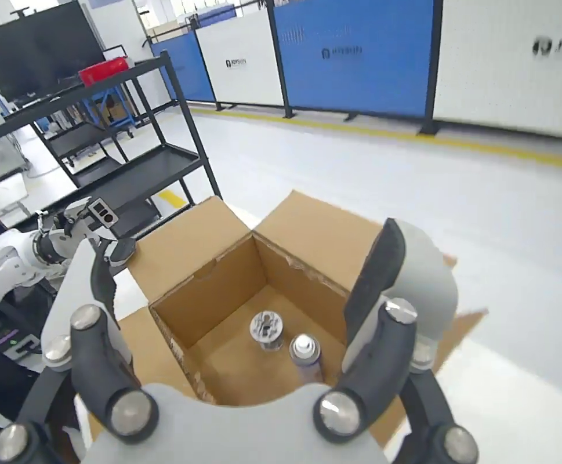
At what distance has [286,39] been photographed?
8.229 feet

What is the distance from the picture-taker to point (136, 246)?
1.647 feet

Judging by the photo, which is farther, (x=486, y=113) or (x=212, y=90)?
(x=212, y=90)

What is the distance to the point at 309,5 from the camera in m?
2.189

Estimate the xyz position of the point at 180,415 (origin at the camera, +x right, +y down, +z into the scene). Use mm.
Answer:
(-22, 40, 60)

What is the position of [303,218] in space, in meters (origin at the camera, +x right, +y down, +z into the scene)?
(0.037, -0.014, 0.513)

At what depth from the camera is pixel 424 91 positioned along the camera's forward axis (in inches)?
81.93

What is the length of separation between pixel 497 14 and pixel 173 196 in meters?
2.481

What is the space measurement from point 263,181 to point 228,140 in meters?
1.052

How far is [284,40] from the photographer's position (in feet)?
8.320

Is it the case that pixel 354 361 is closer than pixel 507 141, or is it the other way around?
pixel 354 361

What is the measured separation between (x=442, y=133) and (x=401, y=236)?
2570 mm

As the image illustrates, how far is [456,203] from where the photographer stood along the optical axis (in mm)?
1652

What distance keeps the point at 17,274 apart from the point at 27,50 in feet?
10.119

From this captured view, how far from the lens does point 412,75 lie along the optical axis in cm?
206.3

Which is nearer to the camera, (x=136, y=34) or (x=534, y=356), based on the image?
(x=534, y=356)

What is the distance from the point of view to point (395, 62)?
2.080 metres
